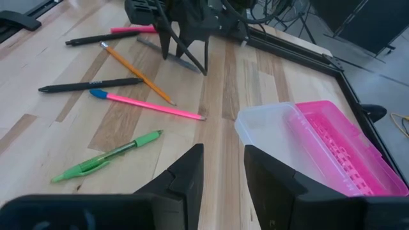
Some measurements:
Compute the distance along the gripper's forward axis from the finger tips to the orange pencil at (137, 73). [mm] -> roughly 269 mm
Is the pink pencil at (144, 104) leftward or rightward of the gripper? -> left
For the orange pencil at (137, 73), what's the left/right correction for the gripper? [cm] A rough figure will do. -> left by 13 cm
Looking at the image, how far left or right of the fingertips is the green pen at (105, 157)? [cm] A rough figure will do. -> left by 13 cm
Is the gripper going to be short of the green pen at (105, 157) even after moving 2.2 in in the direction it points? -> yes
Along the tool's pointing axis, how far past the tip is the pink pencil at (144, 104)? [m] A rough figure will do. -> roughly 0.21 m
